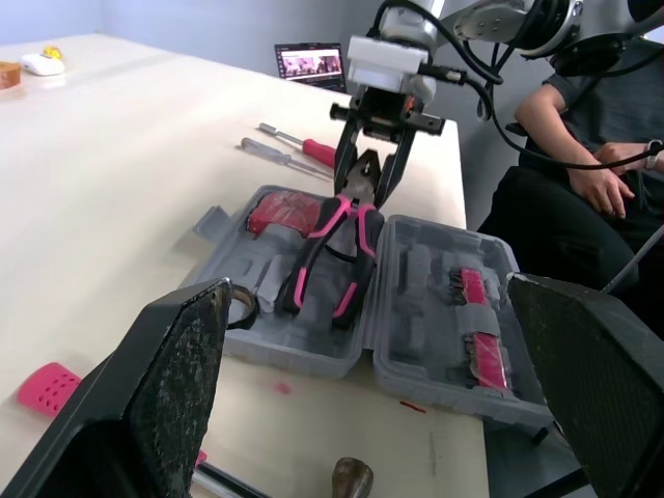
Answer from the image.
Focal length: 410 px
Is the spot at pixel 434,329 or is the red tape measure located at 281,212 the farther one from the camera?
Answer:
The red tape measure located at 281,212
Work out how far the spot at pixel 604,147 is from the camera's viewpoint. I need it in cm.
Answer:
93 centimeters
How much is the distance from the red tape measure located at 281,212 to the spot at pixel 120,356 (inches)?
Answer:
12 inches
